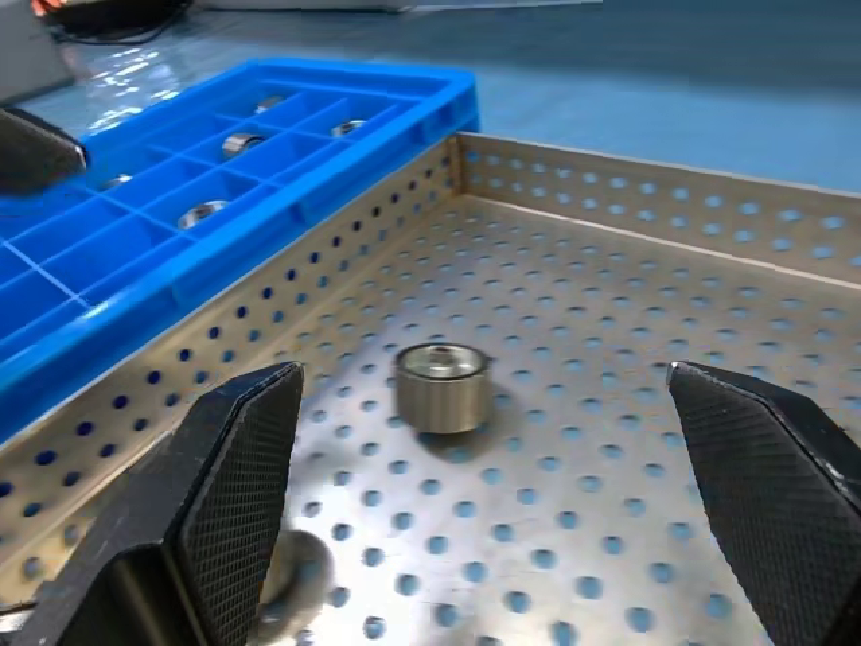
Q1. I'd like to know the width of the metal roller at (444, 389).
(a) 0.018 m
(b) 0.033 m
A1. b

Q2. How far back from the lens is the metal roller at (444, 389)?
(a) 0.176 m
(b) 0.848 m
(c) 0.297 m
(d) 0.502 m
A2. a

